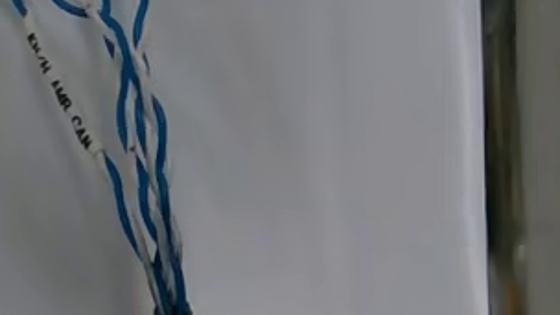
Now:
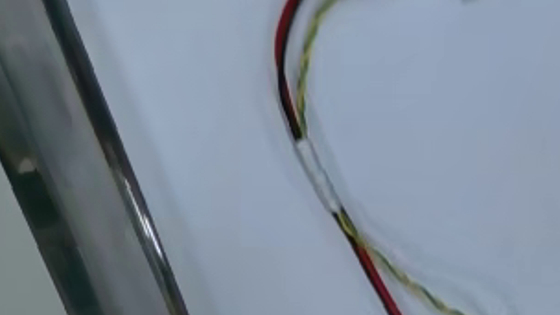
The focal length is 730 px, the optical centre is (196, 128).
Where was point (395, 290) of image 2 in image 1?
out of view
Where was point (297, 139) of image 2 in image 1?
out of view
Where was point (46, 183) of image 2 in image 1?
out of view
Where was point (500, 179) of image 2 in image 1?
out of view
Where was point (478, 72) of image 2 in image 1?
out of view
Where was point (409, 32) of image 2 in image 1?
out of view
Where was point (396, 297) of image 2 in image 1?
out of view
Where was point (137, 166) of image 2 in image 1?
out of view
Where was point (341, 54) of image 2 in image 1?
out of view
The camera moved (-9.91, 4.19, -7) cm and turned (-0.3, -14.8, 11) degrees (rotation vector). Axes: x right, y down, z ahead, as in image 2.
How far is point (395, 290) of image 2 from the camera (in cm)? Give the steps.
In image 1: out of view, so can't triangulate
Depth ≈ 21.6 cm
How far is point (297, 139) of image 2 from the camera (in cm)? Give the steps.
In image 1: out of view, so can't triangulate
Depth ≈ 21.0 cm
